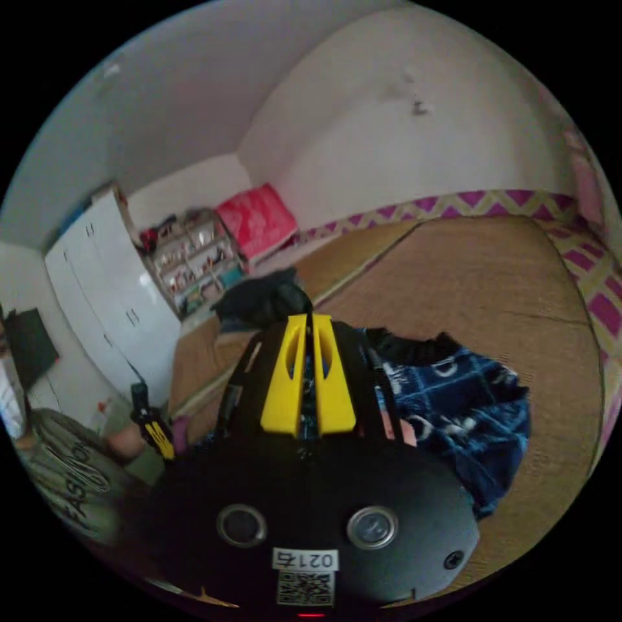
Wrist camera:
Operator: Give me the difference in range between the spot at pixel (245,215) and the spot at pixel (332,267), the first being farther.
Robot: 4.7 feet
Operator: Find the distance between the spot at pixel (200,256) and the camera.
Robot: 9.1 feet
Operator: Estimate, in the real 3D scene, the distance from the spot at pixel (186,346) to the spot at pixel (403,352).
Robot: 5.0 feet
